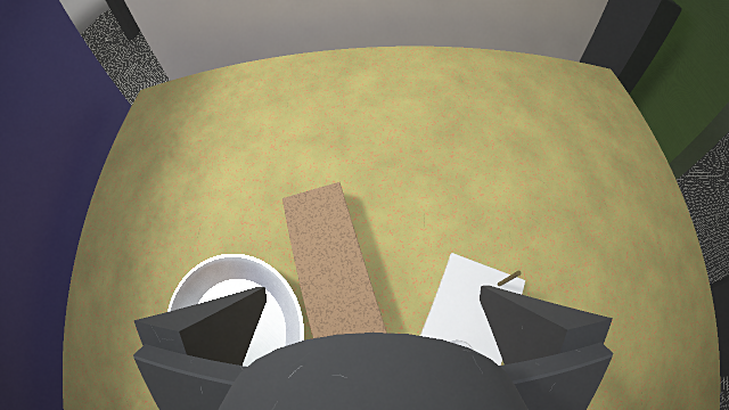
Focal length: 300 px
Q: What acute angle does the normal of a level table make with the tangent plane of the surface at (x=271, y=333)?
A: Around 90°
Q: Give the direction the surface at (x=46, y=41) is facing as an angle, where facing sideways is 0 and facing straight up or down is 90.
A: Around 0°
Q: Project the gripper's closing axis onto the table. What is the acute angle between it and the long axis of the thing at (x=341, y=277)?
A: Around 73°
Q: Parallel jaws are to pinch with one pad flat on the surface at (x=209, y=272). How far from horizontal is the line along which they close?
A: Around 46°
